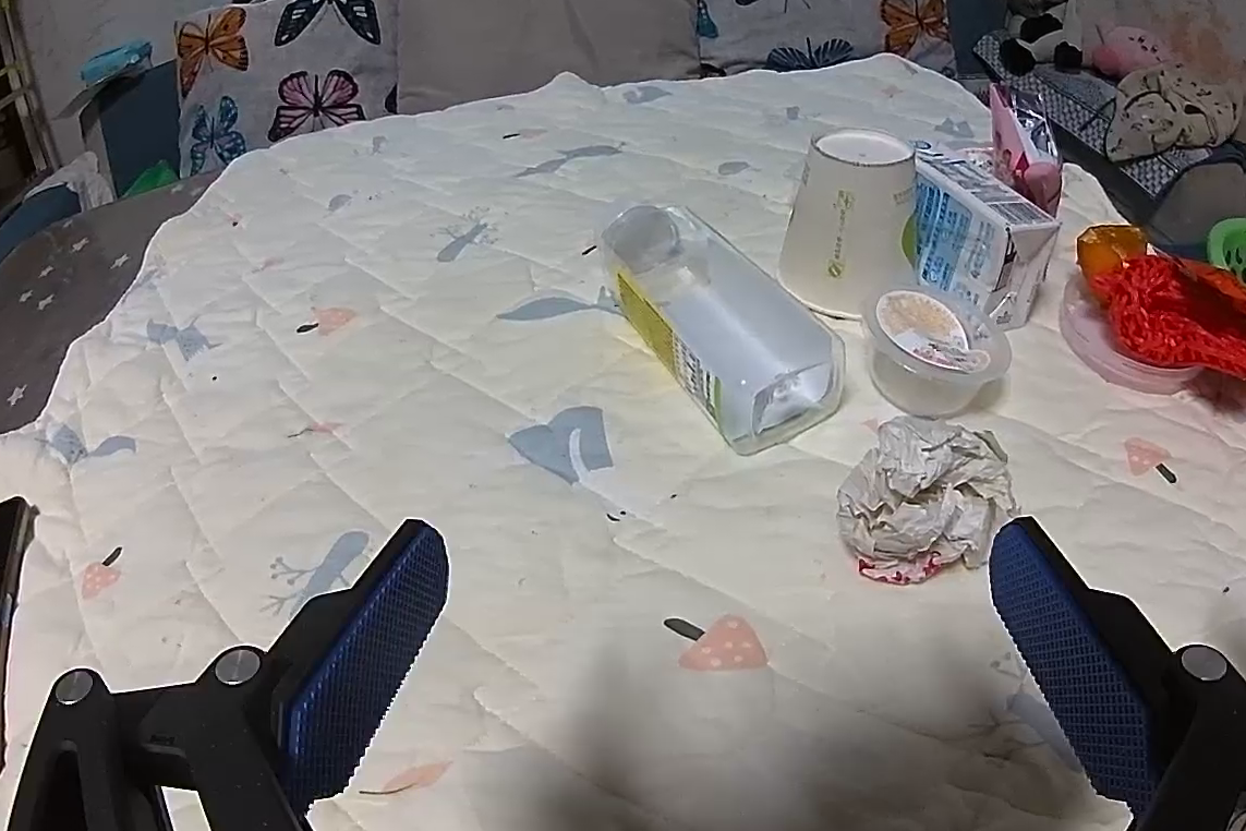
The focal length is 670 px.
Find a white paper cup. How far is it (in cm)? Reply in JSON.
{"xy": [850, 231], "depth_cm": 31.3}
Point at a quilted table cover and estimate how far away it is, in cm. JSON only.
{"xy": [377, 329], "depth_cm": 34.3}
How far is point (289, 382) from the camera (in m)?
0.309
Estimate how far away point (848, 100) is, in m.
0.608
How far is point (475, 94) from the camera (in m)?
1.119
